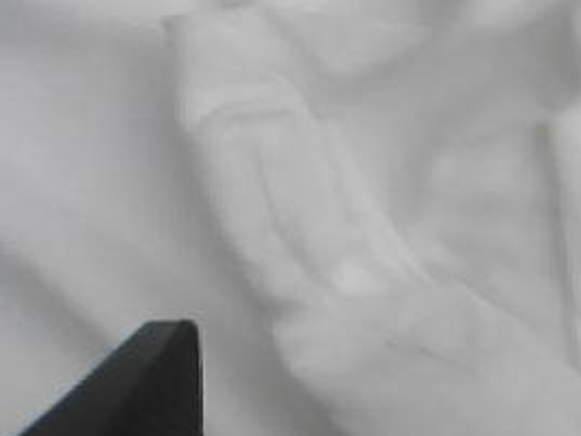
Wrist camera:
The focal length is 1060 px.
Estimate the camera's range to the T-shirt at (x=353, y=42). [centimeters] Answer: 25.3 centimetres
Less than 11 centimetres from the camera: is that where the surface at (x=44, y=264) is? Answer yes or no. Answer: No
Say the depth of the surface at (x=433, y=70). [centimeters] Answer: 24.9 centimetres
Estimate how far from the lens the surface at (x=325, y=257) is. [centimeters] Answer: 26.0 centimetres
